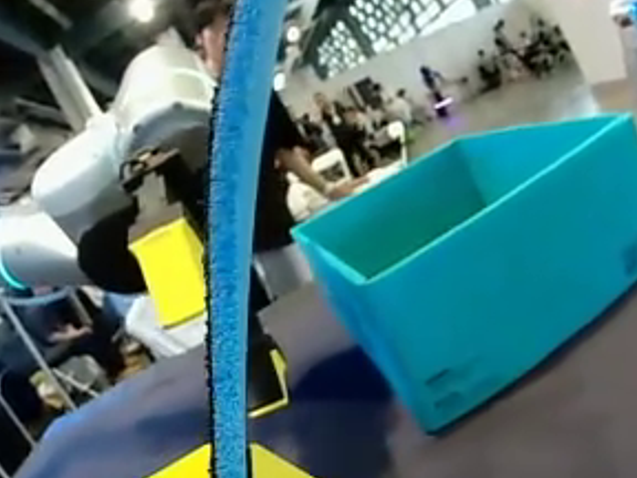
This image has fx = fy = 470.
Between the spot at [591, 452] and the spot at [421, 441], the more distant from the lens is the spot at [421, 441].
The depth of the spot at [9, 113] exceeds that of the spot at [69, 450] by 537.6 centimeters.
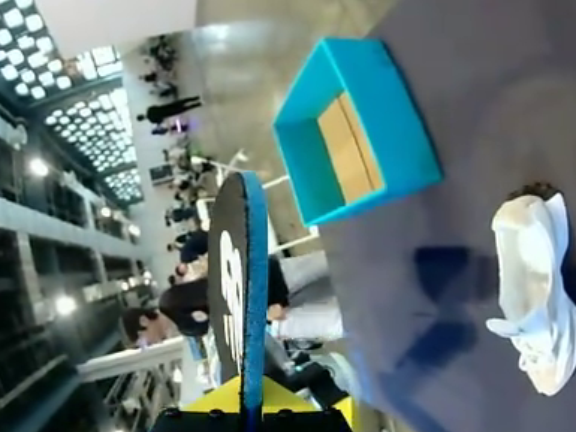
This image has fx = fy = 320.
Between the spot at [81, 416] and the spot at [433, 190], the more distant from the lens is the spot at [81, 416].
The depth of the spot at [400, 198] exceeds that of the spot at [482, 314] by 17.3 centimeters.
